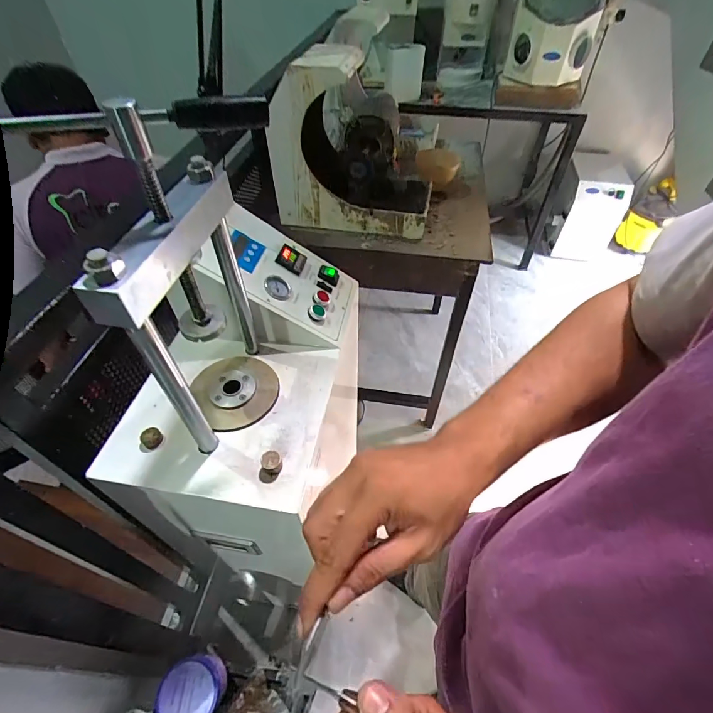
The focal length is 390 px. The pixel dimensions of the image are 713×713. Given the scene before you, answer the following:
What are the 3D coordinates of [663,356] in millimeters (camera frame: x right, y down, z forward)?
(240, 0, 304)

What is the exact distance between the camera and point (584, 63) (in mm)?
1422

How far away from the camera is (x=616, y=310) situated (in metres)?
0.34

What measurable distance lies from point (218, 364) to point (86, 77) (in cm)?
103.3

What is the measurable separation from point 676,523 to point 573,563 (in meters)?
0.07

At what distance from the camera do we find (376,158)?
1.01 meters

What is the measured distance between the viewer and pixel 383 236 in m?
0.95

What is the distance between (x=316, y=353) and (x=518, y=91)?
58.00 inches

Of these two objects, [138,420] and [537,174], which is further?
[537,174]

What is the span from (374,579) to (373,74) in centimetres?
195.0

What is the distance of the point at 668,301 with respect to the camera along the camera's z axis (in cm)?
28.0

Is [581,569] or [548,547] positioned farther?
[548,547]

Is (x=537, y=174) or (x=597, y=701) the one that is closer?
(x=597, y=701)

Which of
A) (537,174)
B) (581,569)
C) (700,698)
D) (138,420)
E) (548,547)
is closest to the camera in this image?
(700,698)

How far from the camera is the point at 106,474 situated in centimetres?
49.8

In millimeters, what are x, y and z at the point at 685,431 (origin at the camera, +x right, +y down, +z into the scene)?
(144, 33, 171)

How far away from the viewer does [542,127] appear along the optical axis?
1780mm

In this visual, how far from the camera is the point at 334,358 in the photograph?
62.8cm

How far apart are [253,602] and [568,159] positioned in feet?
6.84

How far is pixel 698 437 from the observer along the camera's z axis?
0.539 ft

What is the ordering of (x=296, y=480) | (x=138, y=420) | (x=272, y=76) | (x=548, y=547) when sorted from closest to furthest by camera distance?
(x=548, y=547) → (x=296, y=480) → (x=138, y=420) → (x=272, y=76)

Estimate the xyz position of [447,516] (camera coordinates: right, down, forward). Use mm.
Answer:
(57, 101, 245)

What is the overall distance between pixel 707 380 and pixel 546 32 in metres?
1.61
